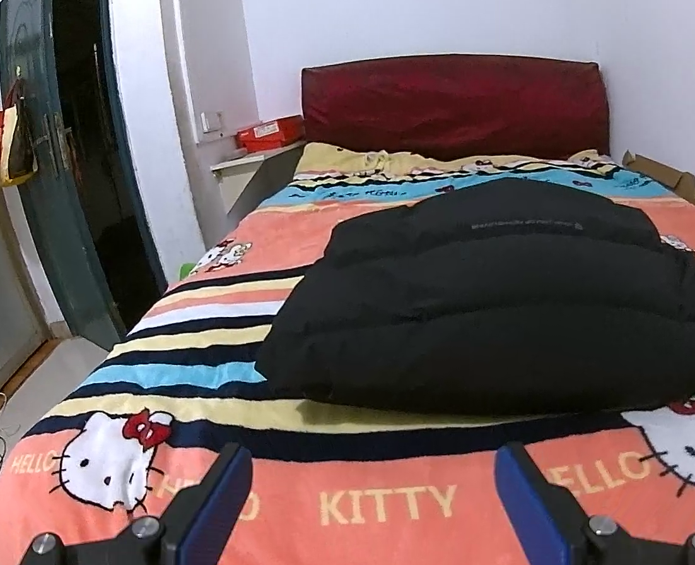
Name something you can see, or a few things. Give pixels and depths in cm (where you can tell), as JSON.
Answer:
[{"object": "dark green door", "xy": [37, 126]}, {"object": "red box", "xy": [268, 132], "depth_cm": 164.6}, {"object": "dark red headboard", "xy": [452, 107], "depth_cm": 159.4}, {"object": "blanket", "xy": [379, 550], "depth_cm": 20.0}]

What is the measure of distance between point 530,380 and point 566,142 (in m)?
1.728

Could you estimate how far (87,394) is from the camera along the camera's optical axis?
0.434 metres

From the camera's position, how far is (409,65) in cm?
158.6

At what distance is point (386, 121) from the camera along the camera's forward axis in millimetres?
1670

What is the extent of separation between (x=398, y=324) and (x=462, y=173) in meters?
1.275

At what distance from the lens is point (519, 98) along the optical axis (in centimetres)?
152.1

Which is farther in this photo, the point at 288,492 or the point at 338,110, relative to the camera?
the point at 338,110

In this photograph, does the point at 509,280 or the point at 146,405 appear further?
the point at 146,405

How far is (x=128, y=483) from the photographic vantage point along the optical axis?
0.935ft

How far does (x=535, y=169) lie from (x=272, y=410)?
1.399 metres

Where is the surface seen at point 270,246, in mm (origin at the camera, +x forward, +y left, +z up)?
(888, 179, 86)

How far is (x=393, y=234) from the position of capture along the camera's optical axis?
414 millimetres

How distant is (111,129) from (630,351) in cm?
177.0

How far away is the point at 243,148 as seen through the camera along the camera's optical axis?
1.703m

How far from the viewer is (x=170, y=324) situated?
60.5cm

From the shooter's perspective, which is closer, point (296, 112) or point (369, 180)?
point (369, 180)

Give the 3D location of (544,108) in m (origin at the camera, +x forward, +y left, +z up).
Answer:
(1.512, -0.884, 0.846)
